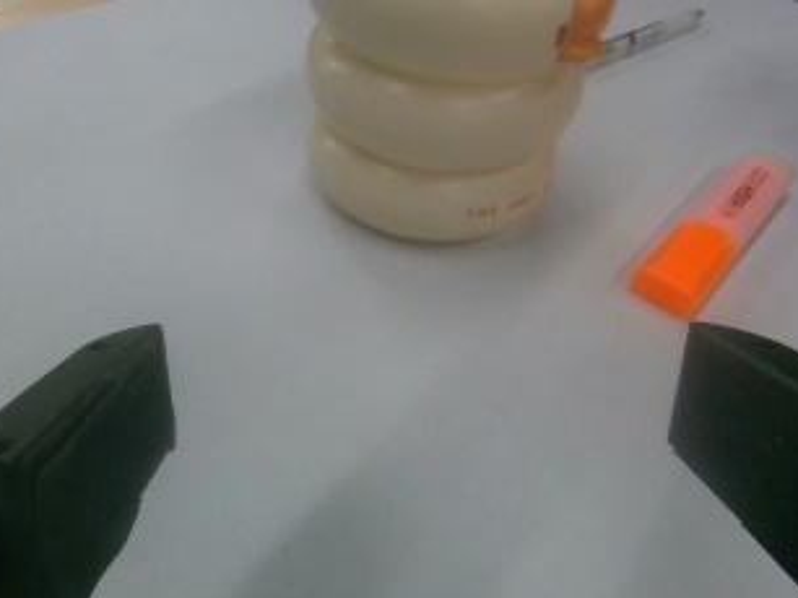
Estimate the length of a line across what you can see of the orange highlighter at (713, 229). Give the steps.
True span ≈ 2.7 cm
Opposite edges: (687, 208), (742, 252)
Apparent span = √((742 - 687)² + (252 - 208)²) = 70 px
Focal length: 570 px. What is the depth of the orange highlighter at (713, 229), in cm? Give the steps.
Depth = focal length × true span / apparent span = 570 × 2.7 / 70 = 22.0 cm
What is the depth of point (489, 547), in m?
0.148
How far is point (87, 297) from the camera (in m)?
0.194
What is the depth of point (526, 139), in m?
0.188
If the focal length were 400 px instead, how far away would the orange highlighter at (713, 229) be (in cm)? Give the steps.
Depth = focal length × true span / apparent span = 400 × 2.7 / 70 = 15.4 cm
